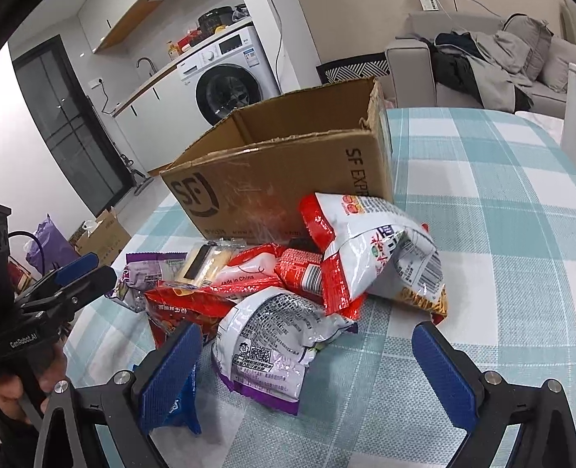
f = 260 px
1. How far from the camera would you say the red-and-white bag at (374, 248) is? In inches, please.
Roughly 5.6 inches
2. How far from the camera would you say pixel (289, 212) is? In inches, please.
Roughly 9.3 inches
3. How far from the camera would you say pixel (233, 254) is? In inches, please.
Roughly 11.0 inches
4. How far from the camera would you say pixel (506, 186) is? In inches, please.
Roughly 8.9 inches
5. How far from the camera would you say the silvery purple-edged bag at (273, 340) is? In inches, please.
Roughly 6.5 inches
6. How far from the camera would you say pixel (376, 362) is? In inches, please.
Roughly 6.3 inches
